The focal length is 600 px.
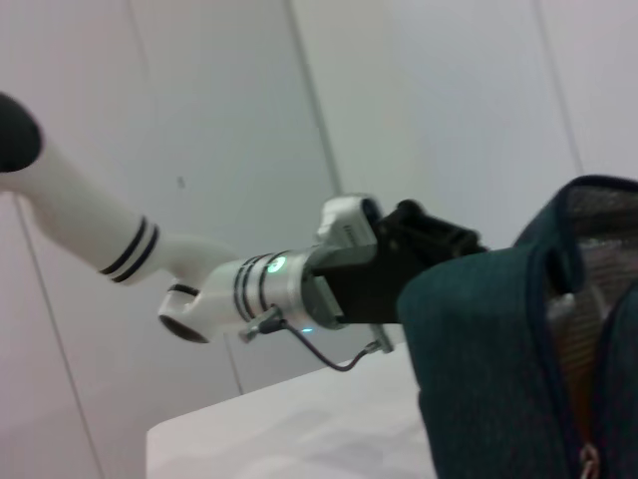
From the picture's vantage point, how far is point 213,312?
0.52 m

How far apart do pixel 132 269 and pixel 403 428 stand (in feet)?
0.89

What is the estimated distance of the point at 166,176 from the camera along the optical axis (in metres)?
1.48

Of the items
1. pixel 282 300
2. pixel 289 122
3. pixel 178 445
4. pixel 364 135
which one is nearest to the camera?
pixel 282 300

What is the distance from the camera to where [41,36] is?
1.43m

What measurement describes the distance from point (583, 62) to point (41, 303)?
1.26 metres

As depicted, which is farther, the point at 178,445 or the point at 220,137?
the point at 220,137

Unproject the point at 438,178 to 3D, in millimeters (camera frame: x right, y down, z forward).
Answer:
(200, -114, 1078)

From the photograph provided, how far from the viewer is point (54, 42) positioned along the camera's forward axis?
4.712 ft

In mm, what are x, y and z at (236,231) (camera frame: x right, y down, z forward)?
(-223, -27, 1504)

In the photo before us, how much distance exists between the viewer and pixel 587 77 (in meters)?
0.71

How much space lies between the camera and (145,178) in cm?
147.2

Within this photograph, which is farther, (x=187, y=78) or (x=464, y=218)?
(x=187, y=78)

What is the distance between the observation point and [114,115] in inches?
57.49

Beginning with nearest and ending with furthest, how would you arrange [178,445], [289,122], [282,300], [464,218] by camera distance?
[282,300] < [178,445] < [464,218] < [289,122]

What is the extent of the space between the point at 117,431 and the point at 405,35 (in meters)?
1.11

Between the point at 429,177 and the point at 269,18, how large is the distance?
692 millimetres

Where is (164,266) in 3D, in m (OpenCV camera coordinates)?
(-0.144, 0.022, 0.540)

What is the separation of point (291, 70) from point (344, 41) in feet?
0.90

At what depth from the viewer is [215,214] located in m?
1.50

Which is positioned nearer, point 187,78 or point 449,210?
point 449,210

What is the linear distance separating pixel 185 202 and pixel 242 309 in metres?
1.05

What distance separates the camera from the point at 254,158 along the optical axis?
1.51m
